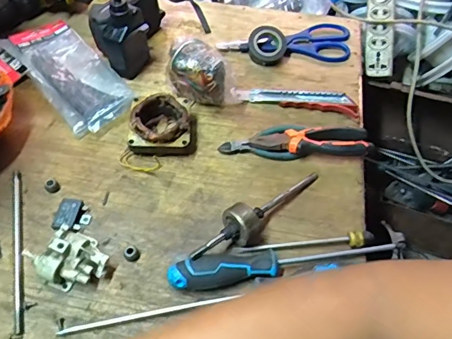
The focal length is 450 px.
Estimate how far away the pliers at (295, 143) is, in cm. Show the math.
Edge pixels: (220, 145), (372, 145)
Actual size parallel to the image plane ~ 19.9 cm
Apparent size = 372 - 220 = 152 px
Distance = focal length * actual size / apparent size = 450 * 19.9 / 152 = 58.9 cm
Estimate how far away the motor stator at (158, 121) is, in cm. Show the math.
Edge pixels: (128, 123), (196, 123)
Actual size parallel to the image plane ~ 8.7 cm
Apparent size = 196 - 128 = 68 px
Distance = focal length * actual size / apparent size = 450 * 8.7 / 68 = 57.6 cm
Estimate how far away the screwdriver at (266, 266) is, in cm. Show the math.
Edge pixels: (168, 281), (390, 243)
Actual size parallel to the image plane ~ 24.4 cm
Apparent size = sqrt((390 - 168)**2 + (281 - 243)**2) = 225 px
Distance = focal length * actual size / apparent size = 450 * 24.4 / 225 = 48.8 cm
